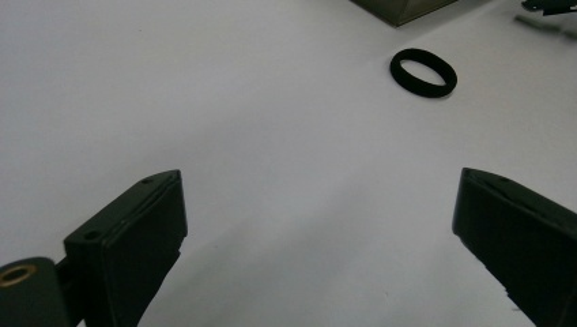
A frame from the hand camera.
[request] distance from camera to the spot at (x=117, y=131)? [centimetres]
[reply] About 15 cm.
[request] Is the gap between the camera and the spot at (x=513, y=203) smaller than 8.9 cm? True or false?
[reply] True
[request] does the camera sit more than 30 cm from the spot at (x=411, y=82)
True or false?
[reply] False
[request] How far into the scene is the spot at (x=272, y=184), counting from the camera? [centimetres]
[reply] The spot at (x=272, y=184) sits about 14 cm away.
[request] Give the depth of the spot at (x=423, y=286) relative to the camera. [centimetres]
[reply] The spot at (x=423, y=286) sits about 12 cm away.
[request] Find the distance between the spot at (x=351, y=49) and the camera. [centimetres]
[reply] I'd estimate 22 cm.
